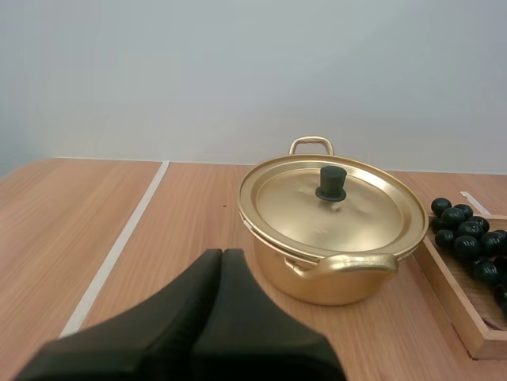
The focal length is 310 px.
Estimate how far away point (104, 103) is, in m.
0.453
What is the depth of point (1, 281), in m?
0.282
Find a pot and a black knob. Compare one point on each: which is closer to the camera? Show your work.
Pot: pixel (317, 279), depth ≈ 23.1 cm
Black knob: pixel (332, 182), depth ≈ 27.2 cm
Comparison: 23.1 < 27.2
Closer: pot
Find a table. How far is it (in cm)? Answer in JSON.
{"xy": [80, 206], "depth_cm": 38.7}
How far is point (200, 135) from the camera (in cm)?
47.7
